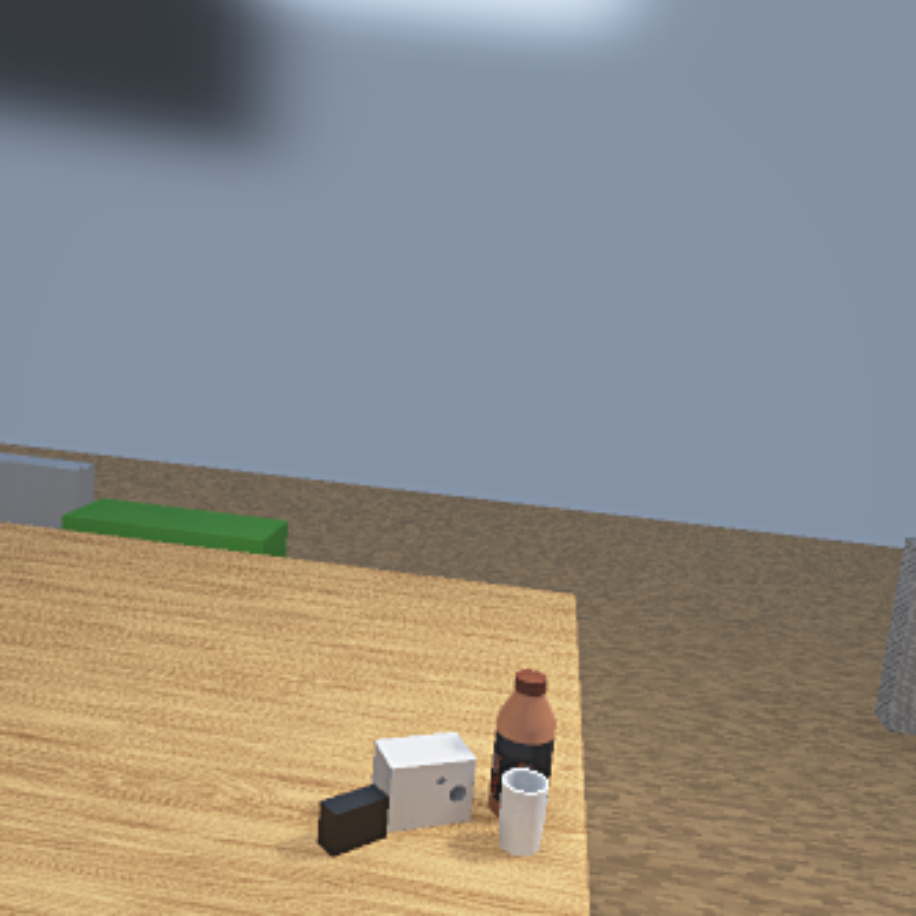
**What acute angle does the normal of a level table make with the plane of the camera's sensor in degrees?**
approximately 10°

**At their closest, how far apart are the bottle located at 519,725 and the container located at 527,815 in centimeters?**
approximately 1.1 cm

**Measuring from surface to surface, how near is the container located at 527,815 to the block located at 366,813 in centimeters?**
approximately 9.7 cm

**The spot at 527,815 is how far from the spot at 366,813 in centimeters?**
approximately 13.8 cm

